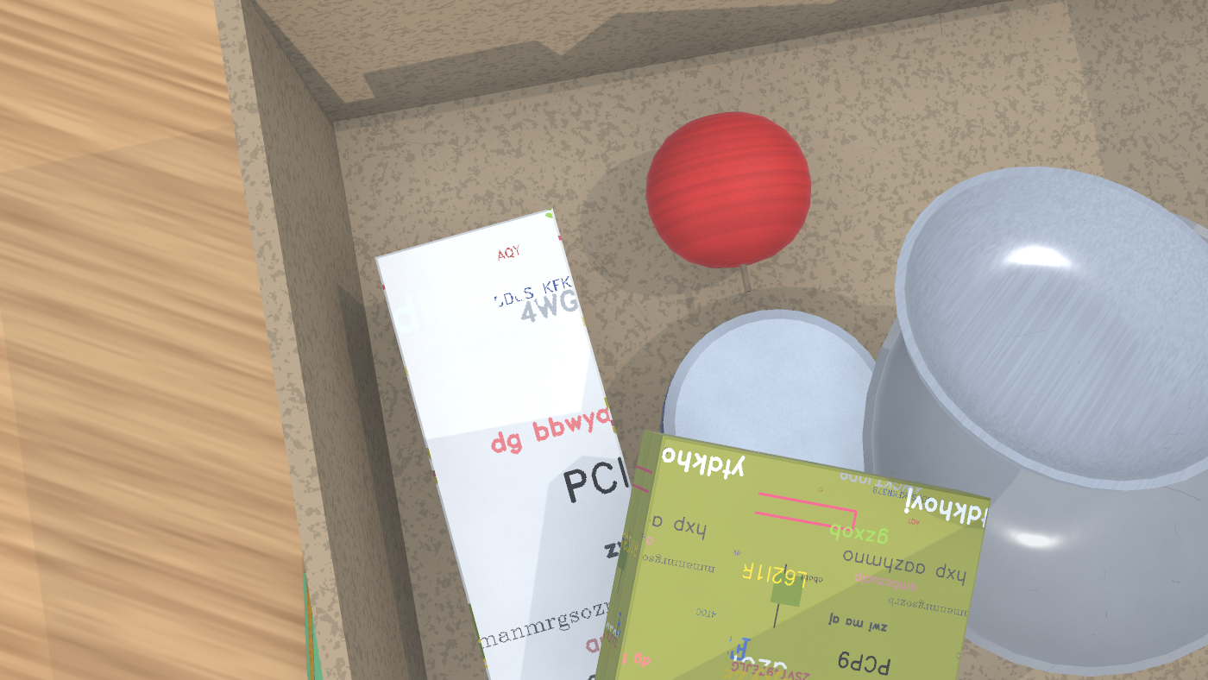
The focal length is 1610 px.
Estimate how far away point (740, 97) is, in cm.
63.3
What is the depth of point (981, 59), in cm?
63.5
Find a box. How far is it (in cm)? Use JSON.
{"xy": [515, 439], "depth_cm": 52.6}
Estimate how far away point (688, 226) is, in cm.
57.6
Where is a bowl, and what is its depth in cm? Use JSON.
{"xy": [1062, 325], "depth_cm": 50.7}
